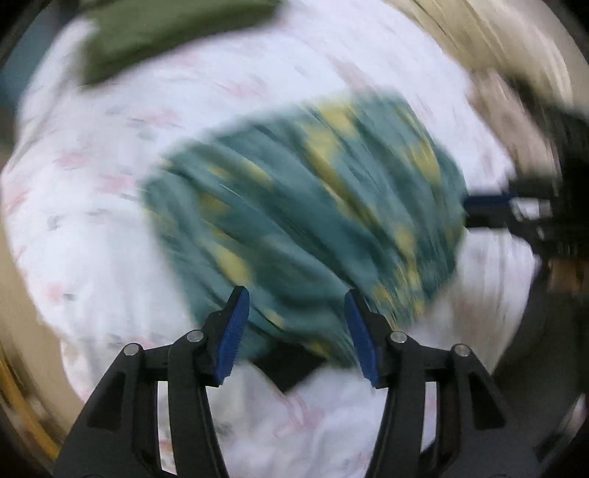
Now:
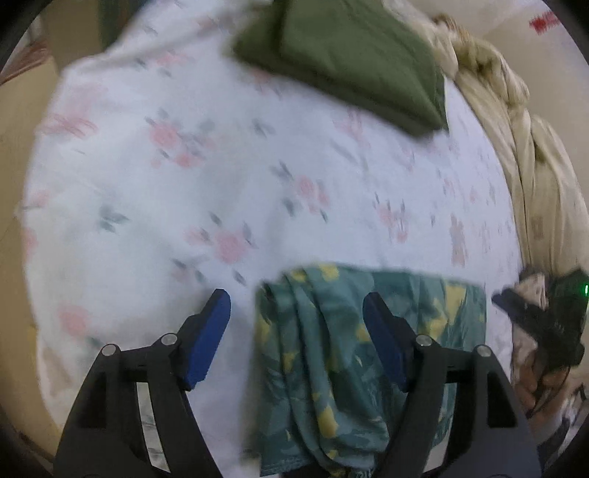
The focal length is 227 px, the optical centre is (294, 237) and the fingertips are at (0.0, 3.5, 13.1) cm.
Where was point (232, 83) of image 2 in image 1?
[89, 103]
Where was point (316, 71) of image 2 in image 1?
[137, 50]
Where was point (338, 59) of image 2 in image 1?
[145, 31]
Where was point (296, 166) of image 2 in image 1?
[145, 113]
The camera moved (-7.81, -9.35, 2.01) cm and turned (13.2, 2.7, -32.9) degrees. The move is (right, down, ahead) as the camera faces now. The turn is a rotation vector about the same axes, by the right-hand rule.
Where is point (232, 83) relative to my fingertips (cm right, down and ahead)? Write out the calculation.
Same point in image 1: (89, 103)
Lens distortion: too large to triangulate
Depth by eye: about 16.1 cm
Right of the camera: about -5.4 cm
Down from the camera: about -13.6 cm
From the fingertips = (right, down, depth) - fingertips = (-5.4, -13.6, 16.1) - (0.0, 3.5, 13.1) = (-5.4, -17.1, 3.0) cm
Between the fingers? no
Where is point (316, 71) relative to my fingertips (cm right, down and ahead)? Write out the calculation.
Same point in image 1: (137, 50)
Lens distortion: too large to triangulate
Depth by eye: about 17.9 cm
Right of the camera: about 2.2 cm
Down from the camera: about -16.4 cm
From the fingertips = (right, down, depth) - fingertips = (2.2, -16.4, 17.9) - (0.0, 3.5, 13.1) = (2.2, -19.9, 4.8) cm
Between the fingers? no
